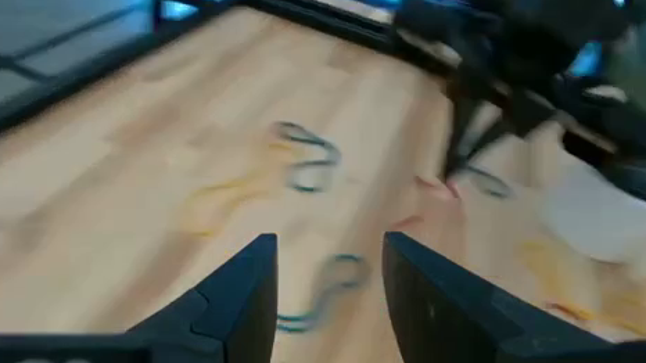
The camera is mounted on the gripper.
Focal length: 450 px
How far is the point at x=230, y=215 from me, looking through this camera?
Roughly 15.1 inches.

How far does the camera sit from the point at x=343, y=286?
Depth: 13.9 inches.

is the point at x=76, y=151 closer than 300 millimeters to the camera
nope

